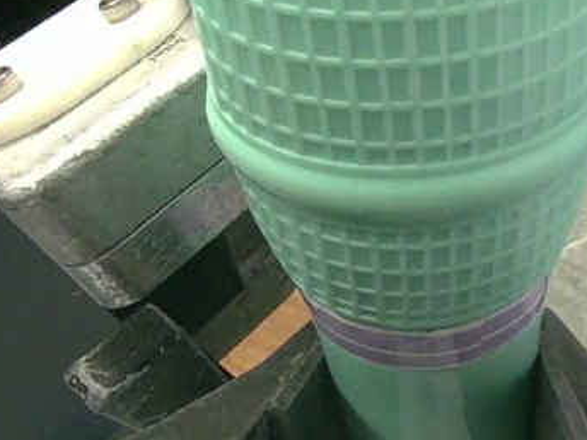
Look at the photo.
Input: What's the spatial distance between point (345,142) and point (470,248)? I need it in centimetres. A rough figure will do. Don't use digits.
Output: two centimetres
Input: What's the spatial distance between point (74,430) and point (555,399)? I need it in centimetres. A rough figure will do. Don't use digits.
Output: forty-two centimetres
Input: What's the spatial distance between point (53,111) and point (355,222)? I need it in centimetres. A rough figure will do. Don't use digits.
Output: six centimetres
